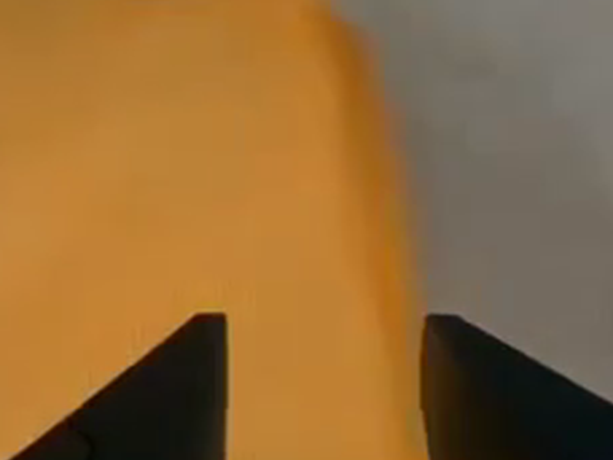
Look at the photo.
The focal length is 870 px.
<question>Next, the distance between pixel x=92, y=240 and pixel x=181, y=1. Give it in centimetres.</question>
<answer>10.5</answer>
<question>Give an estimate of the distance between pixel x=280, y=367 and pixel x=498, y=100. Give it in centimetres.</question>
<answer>13.1</answer>
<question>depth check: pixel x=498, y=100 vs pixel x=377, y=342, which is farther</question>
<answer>pixel x=498, y=100</answer>
